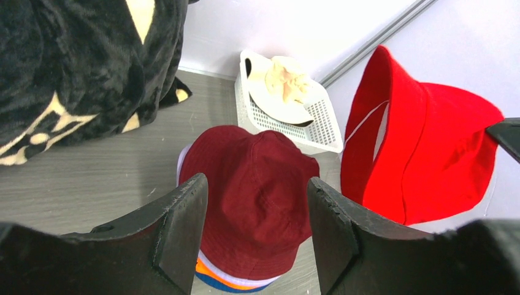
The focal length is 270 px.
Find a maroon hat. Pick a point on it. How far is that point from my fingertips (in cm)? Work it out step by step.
Where the fingertips would meet: pixel (255, 181), depth ≈ 14.9 cm
Maroon hat: pixel (259, 171), depth ≈ 32.4 cm
Forward = object depth - fingertip depth = 32.4 - 14.9 = 17.5 cm
Right of the fingertips ≈ 0.1 cm
Down from the fingertips ≈ 1.0 cm
Total distance = √(forward² + right² + down²) = √(17.5² + 0.1² + 1.0²) = 17.5 cm
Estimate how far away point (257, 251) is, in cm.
34.6
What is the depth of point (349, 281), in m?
0.078
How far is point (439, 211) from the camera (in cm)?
29.1
